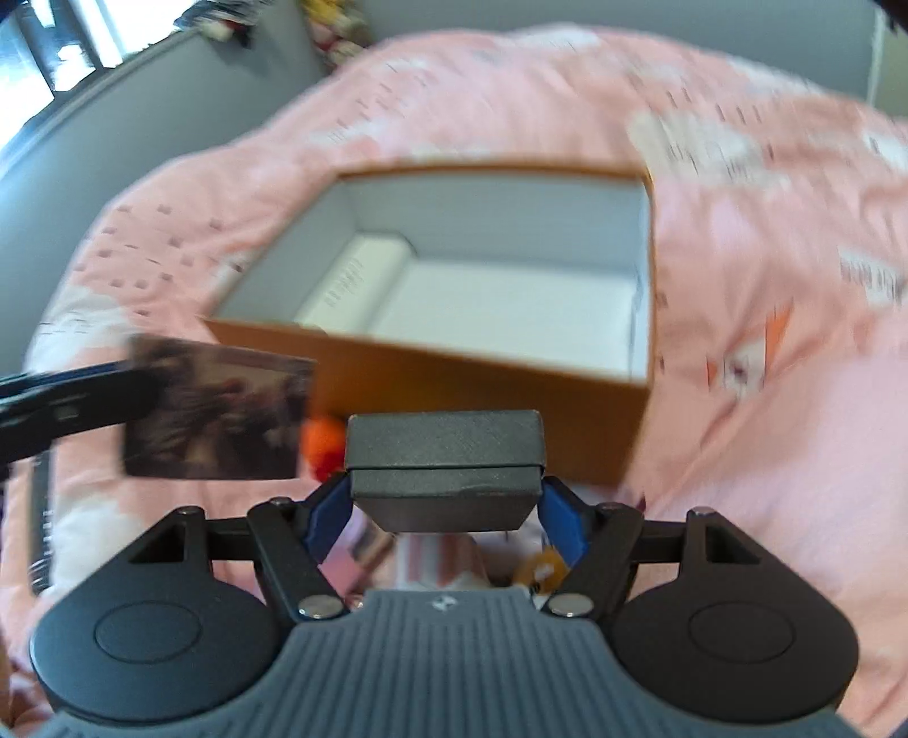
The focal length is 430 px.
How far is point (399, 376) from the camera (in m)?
0.233
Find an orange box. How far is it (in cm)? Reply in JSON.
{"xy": [483, 386], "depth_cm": 21.3}
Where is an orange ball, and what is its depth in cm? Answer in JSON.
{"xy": [324, 437], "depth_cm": 29.8}
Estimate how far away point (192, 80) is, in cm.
109.2
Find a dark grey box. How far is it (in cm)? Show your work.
Position in the image: (443, 449)
Opposite edges: (350, 474), (542, 470)
Span in the image = sqrt((542 - 350)^2 + (474 - 470)^2) = 192 px
Actual span: about 6.3 cm
Distance from the camera = focal length * actual span / span in the image = 430 * 6.3 / 192 = 14.1 cm
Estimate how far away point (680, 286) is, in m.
0.319
